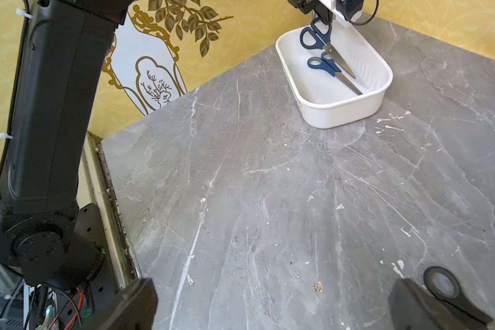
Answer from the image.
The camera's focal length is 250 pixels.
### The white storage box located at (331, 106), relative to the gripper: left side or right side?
Right

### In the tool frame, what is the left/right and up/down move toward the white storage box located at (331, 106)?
0.104 meters right, 0.041 meters down

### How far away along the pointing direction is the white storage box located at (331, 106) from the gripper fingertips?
About 0.330 meters

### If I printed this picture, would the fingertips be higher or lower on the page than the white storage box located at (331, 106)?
Lower

